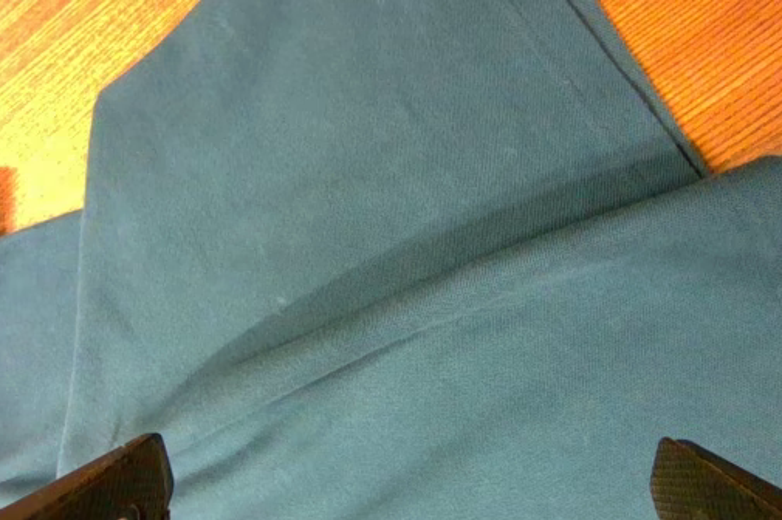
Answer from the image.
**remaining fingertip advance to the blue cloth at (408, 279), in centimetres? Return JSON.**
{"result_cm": 14.3}

